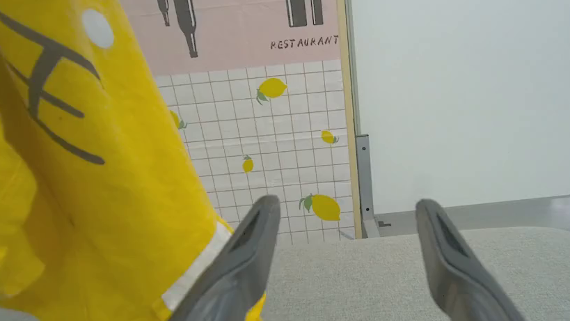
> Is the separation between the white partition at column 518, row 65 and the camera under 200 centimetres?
Yep
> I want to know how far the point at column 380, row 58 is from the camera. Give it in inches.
About 39.5 inches
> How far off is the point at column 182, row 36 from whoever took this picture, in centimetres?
About 89.4 centimetres
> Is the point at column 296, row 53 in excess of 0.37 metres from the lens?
Yep
